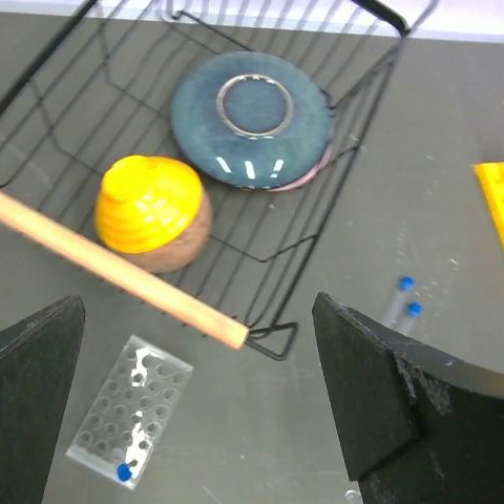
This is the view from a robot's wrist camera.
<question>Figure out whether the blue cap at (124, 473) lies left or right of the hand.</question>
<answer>From what I can see, left.</answer>
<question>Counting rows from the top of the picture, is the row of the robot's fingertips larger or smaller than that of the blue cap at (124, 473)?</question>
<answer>The row number is smaller for the robot's fingertips.</answer>
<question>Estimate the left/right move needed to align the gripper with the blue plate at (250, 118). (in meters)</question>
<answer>Maybe 0.065 m to the right.</answer>
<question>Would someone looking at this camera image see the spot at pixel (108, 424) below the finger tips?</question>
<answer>Yes.</answer>
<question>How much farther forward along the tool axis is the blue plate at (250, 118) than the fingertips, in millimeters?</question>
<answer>I'd say 373 mm.</answer>
